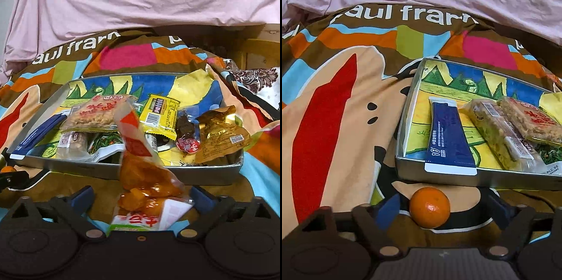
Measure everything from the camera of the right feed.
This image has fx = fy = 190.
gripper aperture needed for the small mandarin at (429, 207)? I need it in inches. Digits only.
1.3
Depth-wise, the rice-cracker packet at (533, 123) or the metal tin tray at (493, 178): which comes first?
metal tin tray
